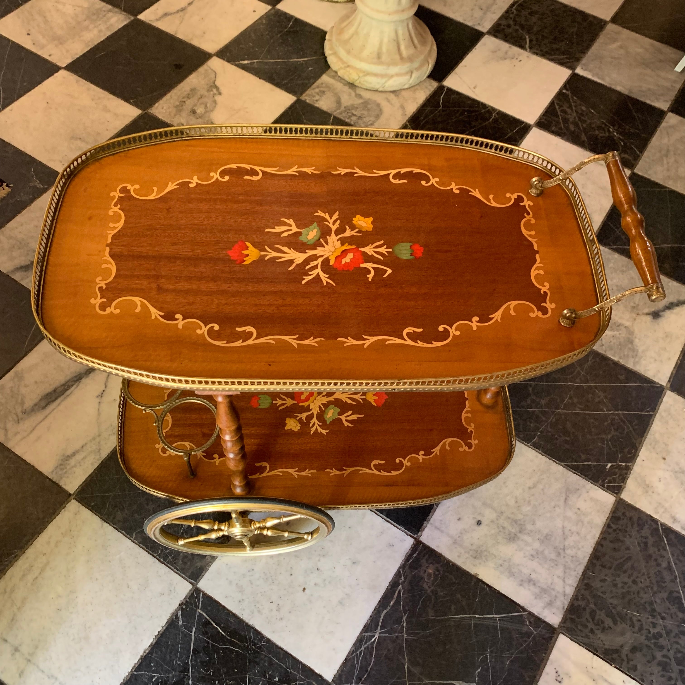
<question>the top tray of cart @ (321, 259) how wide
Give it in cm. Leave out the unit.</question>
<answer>34.9</answer>
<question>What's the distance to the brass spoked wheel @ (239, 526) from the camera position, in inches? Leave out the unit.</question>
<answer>47.8</answer>
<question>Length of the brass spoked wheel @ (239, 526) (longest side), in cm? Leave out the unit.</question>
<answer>27.4</answer>
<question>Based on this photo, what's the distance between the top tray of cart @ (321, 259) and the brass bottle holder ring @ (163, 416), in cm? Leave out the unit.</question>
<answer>33.2</answer>
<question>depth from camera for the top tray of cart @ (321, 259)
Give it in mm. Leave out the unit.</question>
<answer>1180</answer>
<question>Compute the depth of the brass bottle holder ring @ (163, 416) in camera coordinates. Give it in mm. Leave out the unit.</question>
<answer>1273</answer>
